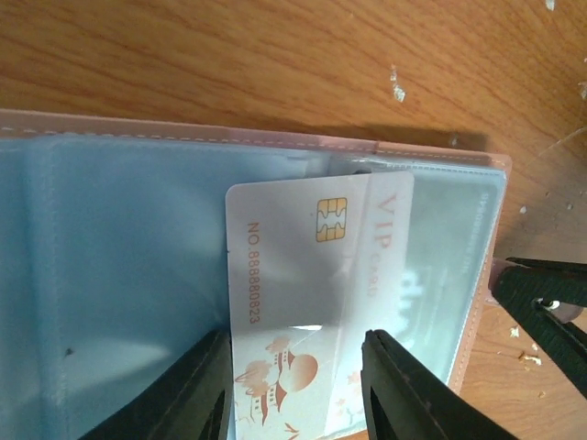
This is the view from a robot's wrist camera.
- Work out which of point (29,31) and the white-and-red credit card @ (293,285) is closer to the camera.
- Point (29,31)
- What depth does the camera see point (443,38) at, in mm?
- 107 millimetres
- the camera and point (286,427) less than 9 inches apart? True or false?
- True
